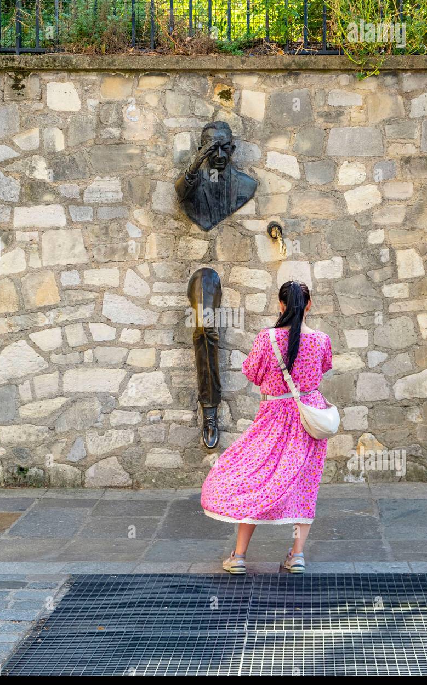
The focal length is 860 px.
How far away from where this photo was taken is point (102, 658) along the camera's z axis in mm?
3574

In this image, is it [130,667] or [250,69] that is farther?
[250,69]

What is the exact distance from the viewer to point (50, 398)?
20.6 feet

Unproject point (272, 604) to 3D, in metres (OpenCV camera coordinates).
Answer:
(0.28, 1.27, 4.13)

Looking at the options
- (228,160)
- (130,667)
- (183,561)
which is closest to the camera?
(130,667)

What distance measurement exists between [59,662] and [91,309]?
3.11 m

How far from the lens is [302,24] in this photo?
21.4 feet

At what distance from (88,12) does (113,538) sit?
3801 millimetres

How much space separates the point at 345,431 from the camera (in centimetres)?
626

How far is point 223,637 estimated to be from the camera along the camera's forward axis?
3.78m

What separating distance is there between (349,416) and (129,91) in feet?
9.28

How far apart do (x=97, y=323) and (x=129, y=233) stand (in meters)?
0.69

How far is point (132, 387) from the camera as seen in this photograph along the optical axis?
20.5 ft

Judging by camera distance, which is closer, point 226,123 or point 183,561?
point 183,561

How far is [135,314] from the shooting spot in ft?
20.4

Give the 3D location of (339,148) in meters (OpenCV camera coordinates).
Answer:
(0.90, -1.39, 6.14)

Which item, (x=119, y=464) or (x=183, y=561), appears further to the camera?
(x=119, y=464)

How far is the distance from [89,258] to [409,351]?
242 cm

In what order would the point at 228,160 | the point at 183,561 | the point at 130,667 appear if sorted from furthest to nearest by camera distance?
the point at 228,160
the point at 183,561
the point at 130,667

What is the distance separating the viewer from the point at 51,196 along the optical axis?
618cm

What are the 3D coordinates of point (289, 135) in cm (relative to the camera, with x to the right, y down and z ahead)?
(54, -148, 614)

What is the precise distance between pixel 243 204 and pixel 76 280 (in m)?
1.33

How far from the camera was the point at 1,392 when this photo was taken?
629cm
